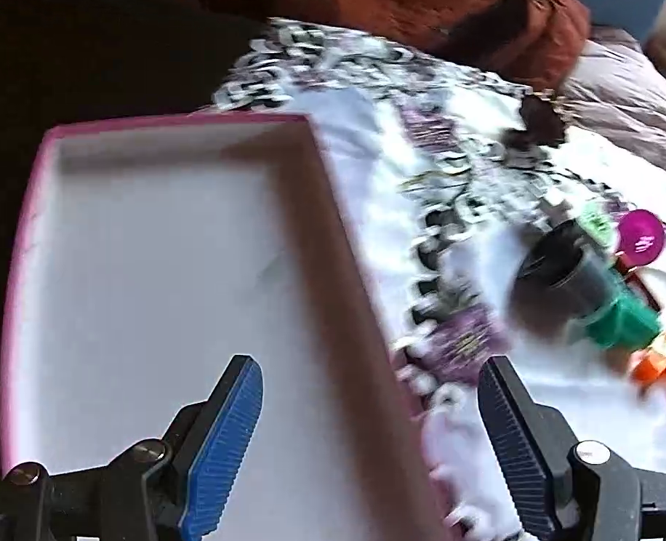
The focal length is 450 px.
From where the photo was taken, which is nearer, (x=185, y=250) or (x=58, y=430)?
(x=58, y=430)

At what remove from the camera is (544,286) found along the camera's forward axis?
29.2 cm

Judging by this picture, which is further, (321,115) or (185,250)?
(321,115)

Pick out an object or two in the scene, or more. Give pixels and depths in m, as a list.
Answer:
- pink tray (176,275): 0.247 m

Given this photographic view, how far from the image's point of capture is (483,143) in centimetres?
39.1

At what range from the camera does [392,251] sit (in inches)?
11.78

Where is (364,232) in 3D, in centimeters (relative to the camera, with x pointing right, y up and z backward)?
(2.1, 2.5, -29.9)

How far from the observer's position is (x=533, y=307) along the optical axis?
296mm

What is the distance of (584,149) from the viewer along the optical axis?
448 mm

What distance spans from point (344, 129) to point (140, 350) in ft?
0.762

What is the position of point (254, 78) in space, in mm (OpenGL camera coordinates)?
(-71, 165, -361)

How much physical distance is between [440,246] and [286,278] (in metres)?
0.116

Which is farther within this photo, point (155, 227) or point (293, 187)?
point (293, 187)

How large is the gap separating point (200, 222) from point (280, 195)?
5.7cm

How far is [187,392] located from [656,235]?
40.8 cm

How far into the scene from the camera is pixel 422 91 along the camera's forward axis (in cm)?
41.7

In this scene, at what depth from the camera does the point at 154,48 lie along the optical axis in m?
0.364

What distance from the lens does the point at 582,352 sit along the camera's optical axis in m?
0.287
